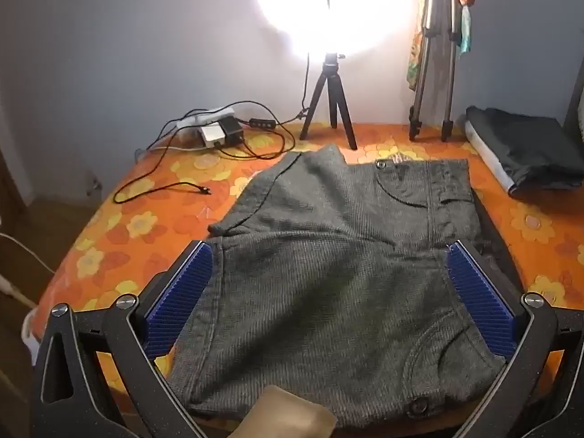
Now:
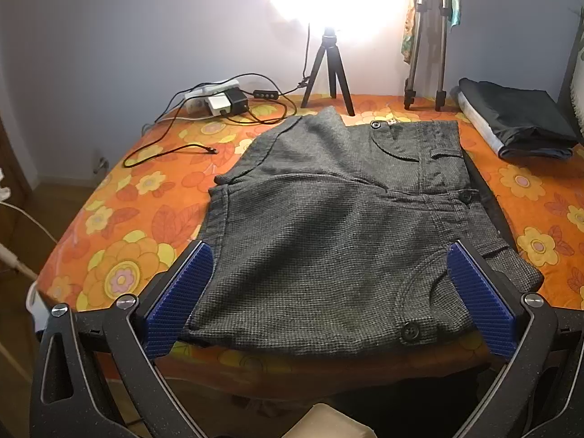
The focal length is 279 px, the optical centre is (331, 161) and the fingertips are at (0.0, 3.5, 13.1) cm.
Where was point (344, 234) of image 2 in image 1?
[350, 300]
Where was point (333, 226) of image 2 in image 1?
[337, 292]
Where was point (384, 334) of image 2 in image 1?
[391, 408]
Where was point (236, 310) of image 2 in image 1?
[238, 383]
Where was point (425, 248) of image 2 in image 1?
[435, 311]
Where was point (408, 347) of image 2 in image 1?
[416, 419]
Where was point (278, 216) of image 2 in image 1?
[278, 281]
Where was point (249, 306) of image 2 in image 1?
[252, 379]
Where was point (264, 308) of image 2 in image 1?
[267, 381]
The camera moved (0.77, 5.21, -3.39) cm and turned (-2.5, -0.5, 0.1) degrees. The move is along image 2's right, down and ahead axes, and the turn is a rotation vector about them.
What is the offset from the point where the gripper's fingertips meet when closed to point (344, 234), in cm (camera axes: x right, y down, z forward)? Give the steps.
Same point in image 1: (350, 300)
Lens distortion: too large to triangulate
Depth ≈ 30.6 cm
Right of the camera ≈ 1.5 cm
Down from the camera ≈ 8.2 cm
Offset = (right, down, depth) − fingertips = (1.5, 8.2, 30.6) − (0.0, 3.5, 13.1) = (1.5, 4.7, 17.5) cm
Would the fingertips close on that exact spot? no
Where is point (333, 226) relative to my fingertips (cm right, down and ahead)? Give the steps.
Same point in image 1: (337, 292)
Lens distortion: too large to triangulate
Depth ≈ 31.3 cm
Right of the camera ≈ 0.2 cm
Down from the camera ≈ 7.5 cm
Offset = (right, down, depth) − fingertips = (0.2, 7.5, 31.3) − (0.0, 3.5, 13.1) = (0.2, 4.0, 18.2) cm
Would the fingertips close on that exact spot? no
